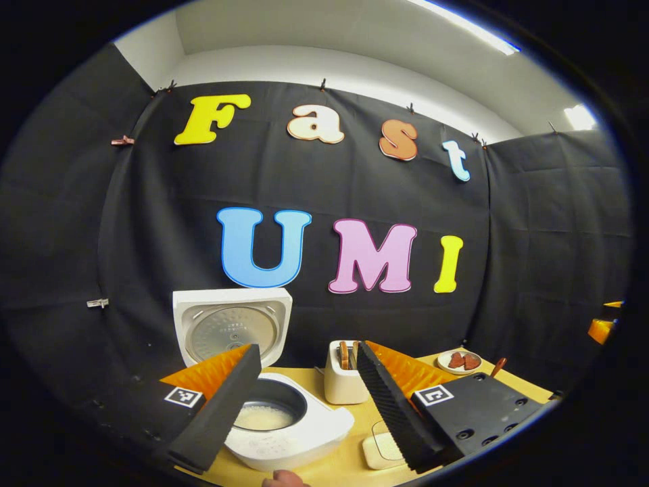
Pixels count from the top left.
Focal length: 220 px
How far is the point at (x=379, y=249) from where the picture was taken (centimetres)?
Around 81cm.

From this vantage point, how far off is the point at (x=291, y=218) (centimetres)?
About 75cm from the camera.

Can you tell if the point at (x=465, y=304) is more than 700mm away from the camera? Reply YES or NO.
YES.

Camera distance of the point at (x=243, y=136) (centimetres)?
The camera is 71cm from the point at (x=243, y=136).

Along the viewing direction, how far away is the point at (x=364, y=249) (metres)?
The point at (x=364, y=249) sits about 0.79m away.

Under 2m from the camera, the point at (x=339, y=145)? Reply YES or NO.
YES.

